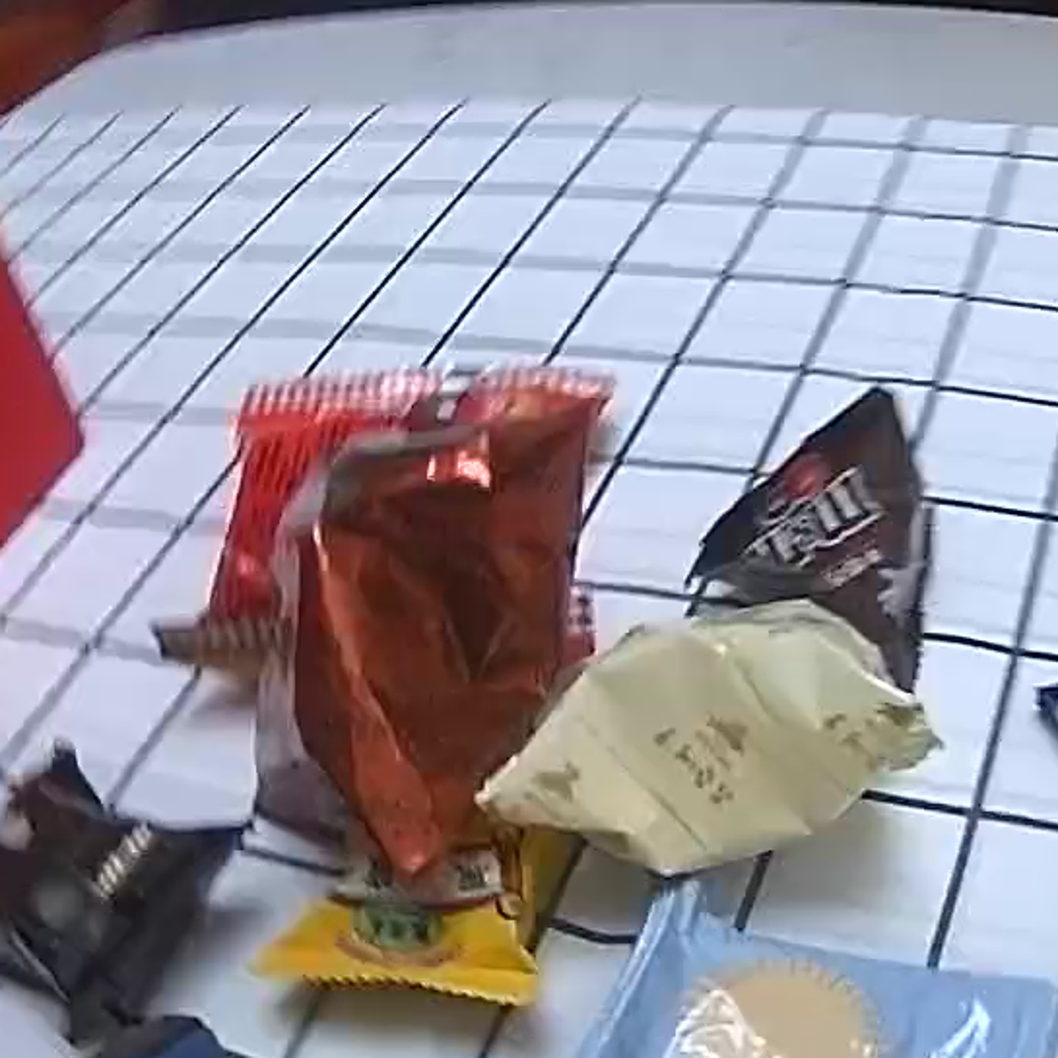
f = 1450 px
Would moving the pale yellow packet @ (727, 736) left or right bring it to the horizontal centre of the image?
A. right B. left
B.
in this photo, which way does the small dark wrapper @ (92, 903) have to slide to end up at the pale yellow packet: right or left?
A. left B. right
B.
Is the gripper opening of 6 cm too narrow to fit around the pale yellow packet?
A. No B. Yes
A.
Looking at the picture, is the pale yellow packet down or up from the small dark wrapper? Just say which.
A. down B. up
B.
